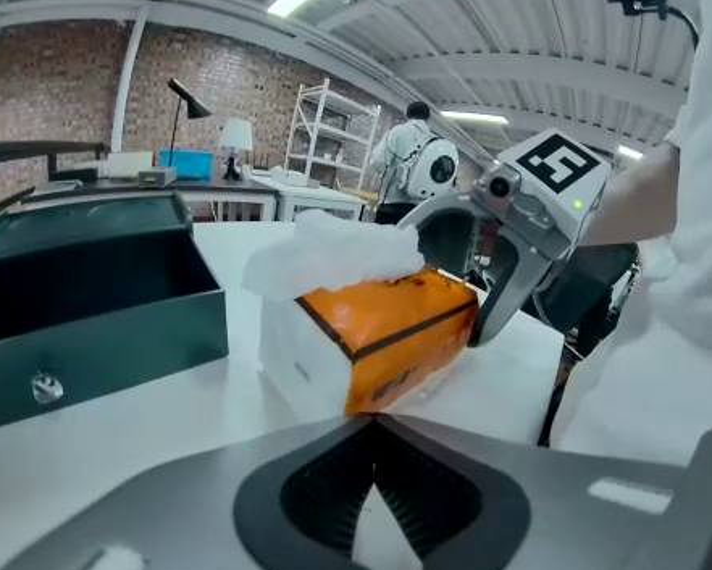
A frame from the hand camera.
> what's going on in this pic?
A hand-held gripper with a square marker on it is at the end of an orange and white pack on a white table, next to an open dark green box, with another person and some desks in the background.
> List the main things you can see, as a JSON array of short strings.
["orange and white box-shaped pack", "crumpled white translucent material", "dark green open drawer or box", "gripper with a square black and white marker", "white table", "person wearing a white backpack-like unit", "black desk lamp", "table lamp with a white shade", "blue bin", "white shelving rack", "brick wall"]
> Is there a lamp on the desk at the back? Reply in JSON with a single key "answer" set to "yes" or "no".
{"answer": "yes"}
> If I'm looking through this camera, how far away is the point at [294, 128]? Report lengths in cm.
305.5
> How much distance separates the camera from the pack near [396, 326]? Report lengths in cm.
11.5
